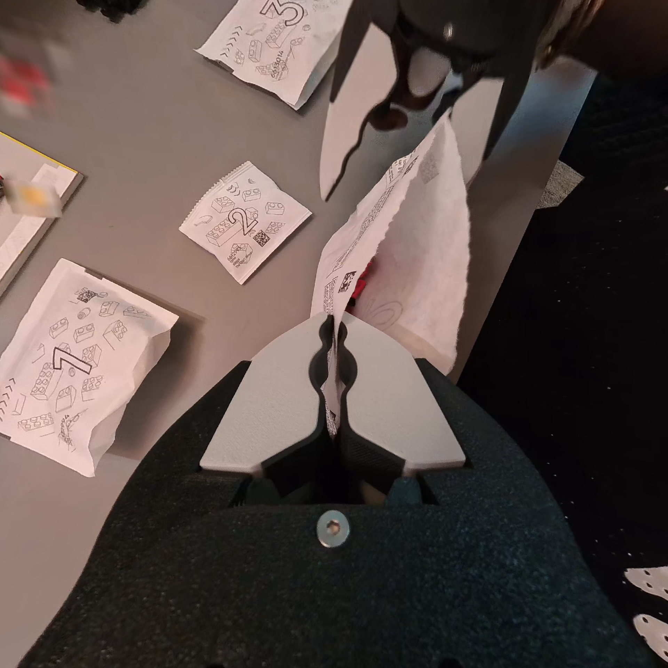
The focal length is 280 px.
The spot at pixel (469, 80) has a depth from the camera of 16.9cm.
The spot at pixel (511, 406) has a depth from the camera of 23.3cm.
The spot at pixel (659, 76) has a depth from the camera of 22.4cm.
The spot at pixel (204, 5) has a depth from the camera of 27.4cm.
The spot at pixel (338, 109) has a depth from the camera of 17.3cm.
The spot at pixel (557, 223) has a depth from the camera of 27.8cm.
